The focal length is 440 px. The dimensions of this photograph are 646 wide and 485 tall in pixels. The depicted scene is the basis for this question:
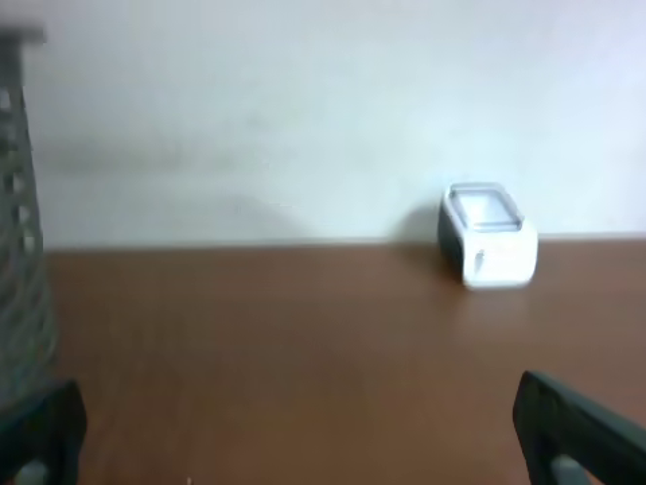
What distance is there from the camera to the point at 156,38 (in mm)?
534

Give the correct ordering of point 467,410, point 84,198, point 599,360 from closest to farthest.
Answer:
point 467,410
point 599,360
point 84,198

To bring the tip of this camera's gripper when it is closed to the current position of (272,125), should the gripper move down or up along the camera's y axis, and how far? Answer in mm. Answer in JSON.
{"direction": "up", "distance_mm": 190}

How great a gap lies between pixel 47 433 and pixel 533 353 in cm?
42.9

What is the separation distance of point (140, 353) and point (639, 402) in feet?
1.43

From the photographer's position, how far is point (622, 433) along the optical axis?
71 mm

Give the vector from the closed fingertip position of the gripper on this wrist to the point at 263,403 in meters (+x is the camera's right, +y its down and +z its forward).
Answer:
(-0.044, 0.098, 0.261)

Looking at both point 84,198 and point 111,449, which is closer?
point 111,449

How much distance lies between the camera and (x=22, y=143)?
291 millimetres

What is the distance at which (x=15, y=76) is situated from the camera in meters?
0.28

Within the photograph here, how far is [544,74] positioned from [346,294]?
387mm

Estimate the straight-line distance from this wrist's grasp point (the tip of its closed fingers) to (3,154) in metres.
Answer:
0.28

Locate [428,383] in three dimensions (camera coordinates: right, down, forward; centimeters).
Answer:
(9.1, 12.2, 38.1)

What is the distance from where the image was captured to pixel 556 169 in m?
0.63

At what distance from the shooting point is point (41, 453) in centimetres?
7.8

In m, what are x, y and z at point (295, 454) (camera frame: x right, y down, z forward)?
(-0.020, 0.152, 0.311)

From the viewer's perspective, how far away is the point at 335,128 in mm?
590

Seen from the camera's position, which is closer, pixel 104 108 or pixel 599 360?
pixel 599 360

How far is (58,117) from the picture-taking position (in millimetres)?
561

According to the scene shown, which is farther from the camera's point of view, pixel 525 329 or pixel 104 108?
pixel 104 108

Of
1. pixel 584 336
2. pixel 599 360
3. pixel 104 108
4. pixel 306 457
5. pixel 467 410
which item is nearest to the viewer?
pixel 306 457

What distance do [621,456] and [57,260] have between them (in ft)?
2.22

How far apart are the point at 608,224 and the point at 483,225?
0.866ft

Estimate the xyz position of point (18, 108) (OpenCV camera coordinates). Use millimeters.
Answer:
(-205, -90, 282)

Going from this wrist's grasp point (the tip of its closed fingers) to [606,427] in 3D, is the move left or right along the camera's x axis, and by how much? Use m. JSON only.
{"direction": "right", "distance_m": 0.052}

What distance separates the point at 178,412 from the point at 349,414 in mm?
137

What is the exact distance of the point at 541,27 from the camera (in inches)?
21.92
